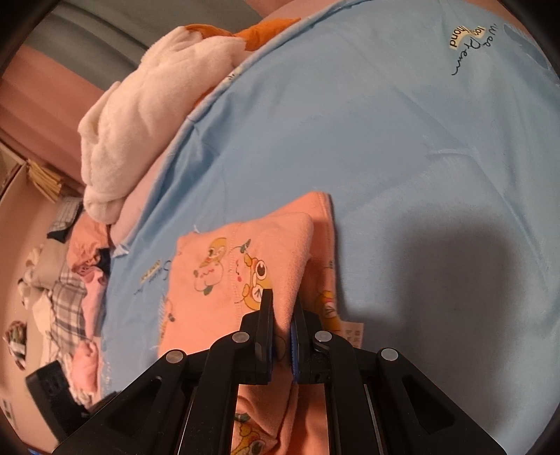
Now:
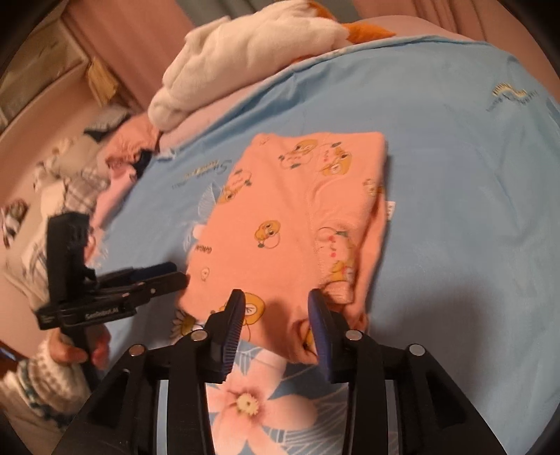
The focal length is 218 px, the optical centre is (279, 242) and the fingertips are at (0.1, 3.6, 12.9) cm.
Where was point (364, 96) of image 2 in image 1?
[281, 123]
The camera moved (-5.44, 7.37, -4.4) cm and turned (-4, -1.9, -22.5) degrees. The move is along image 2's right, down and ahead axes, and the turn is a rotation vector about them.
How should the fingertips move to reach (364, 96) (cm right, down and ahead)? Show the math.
Match in image 1: (281, 123)
Lens distortion: too large to triangulate
Depth ≈ 21.7 cm
Right of the camera ≈ 10.8 cm
Down from the camera ≈ -18.6 cm
From the fingertips = (right, down, depth) - fingertips = (10.8, -18.6, 21.7) - (0.1, 3.6, 12.9) = (10.7, -22.2, 8.8) cm
Would the fingertips close on that exact spot? no
